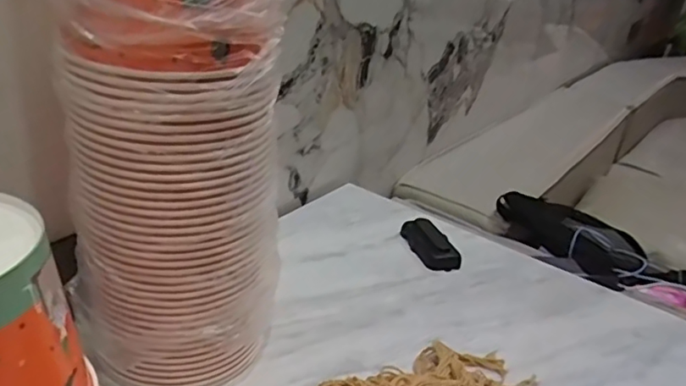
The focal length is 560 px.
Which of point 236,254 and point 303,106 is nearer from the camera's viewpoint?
point 236,254

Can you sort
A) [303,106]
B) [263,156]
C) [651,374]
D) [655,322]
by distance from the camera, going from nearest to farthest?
[263,156]
[651,374]
[655,322]
[303,106]

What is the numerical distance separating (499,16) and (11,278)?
1.214 metres

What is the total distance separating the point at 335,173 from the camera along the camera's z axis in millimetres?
934

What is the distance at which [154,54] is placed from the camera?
38.0 cm

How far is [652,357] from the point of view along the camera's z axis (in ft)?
2.064

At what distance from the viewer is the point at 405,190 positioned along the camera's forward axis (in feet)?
3.670

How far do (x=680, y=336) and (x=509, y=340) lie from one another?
0.698 feet

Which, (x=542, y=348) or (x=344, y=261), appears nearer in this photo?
(x=542, y=348)

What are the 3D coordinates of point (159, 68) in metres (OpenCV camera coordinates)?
(-0.126, -0.086, 0.384)

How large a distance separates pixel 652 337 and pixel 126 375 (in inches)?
22.74

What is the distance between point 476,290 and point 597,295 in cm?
16.1

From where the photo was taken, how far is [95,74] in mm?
389

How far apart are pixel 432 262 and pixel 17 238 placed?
0.523 m

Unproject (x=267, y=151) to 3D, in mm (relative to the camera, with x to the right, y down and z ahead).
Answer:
(-65, -36, 482)

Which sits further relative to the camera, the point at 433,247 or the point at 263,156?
the point at 433,247

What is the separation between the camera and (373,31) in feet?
2.938

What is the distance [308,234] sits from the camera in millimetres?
777

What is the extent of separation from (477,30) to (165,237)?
1046 millimetres

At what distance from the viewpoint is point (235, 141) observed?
1.407 ft

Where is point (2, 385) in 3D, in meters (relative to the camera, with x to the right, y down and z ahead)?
(-0.182, 0.103, 0.301)

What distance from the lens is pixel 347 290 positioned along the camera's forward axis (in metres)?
0.697

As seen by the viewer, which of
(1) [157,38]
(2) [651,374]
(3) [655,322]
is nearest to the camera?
(1) [157,38]
